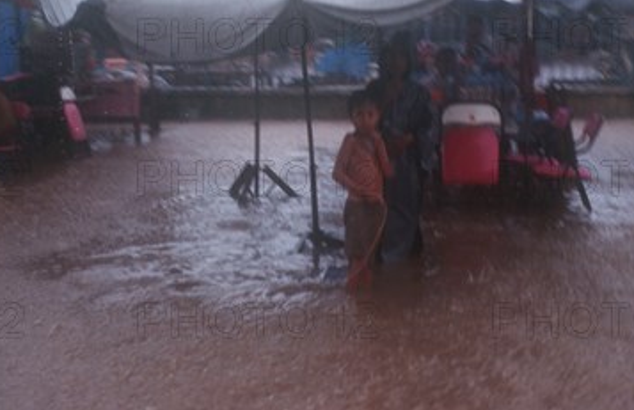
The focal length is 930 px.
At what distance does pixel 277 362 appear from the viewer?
5.30 meters

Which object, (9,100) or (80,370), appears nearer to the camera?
(80,370)

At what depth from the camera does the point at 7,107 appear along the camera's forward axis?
471 inches

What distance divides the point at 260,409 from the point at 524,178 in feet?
20.3

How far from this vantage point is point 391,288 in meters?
6.75

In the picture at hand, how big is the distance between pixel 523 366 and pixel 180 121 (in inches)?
559

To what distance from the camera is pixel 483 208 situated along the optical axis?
31.4 feet

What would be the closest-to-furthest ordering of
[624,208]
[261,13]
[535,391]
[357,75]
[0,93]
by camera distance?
[535,391]
[261,13]
[624,208]
[0,93]
[357,75]

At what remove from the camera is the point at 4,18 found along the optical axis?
16.0 metres

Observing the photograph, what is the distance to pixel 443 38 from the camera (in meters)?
22.5

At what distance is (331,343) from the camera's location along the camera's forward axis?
5.62m

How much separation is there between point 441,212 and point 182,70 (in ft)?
40.0

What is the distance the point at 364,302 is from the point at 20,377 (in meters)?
2.37

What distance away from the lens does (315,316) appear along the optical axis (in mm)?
6124

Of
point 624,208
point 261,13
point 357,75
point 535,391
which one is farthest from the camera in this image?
point 357,75

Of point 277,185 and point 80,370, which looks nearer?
point 80,370

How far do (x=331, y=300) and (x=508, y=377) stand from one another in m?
1.71

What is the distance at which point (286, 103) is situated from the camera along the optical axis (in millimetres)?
18791

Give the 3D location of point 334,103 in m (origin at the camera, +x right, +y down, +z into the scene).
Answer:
(0.36, -2.04, 18.81)

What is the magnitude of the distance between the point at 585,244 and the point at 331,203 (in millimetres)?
2896

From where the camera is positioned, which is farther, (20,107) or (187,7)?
(20,107)

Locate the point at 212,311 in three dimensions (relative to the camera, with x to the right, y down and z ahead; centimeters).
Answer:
(-71, 72, 629)

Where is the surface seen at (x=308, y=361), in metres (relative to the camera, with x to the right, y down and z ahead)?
(-0.05, 0.89, 5.32)
